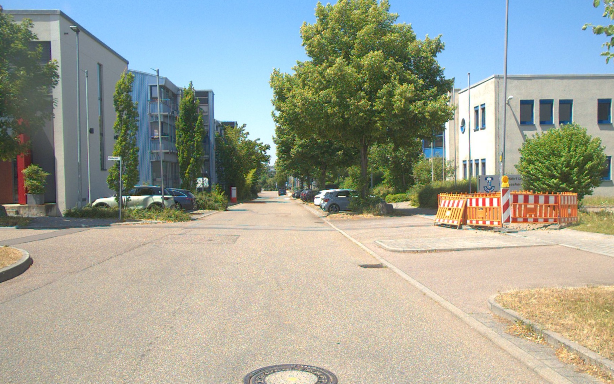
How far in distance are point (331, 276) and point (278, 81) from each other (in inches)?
895

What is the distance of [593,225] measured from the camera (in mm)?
18384

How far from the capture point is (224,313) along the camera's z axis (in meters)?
7.16

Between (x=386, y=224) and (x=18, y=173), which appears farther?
(x=18, y=173)

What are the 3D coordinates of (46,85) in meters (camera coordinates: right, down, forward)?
(-11.03, -4.30, 24.25)

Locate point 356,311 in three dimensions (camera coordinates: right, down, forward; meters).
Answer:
(0.65, 1.49, 7.37)

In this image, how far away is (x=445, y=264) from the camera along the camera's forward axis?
37.7ft

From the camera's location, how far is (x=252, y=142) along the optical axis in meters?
75.4

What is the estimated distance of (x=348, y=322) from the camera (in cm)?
677

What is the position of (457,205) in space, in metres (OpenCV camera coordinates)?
(5.41, 0.45, 20.23)

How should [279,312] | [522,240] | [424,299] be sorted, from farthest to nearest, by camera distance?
[522,240] → [424,299] → [279,312]

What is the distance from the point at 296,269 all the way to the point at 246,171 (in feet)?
199

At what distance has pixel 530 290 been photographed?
25.8ft

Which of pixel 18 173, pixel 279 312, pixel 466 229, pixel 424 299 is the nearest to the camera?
pixel 279 312

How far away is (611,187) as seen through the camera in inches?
1389

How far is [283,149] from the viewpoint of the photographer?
6082 cm

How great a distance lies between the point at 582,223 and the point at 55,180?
24063mm

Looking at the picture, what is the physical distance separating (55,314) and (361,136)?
24.8 m

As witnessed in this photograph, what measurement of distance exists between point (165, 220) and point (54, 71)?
7750 millimetres

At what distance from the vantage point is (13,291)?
8.68 metres

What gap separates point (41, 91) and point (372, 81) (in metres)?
15.2

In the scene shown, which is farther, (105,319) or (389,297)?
(389,297)
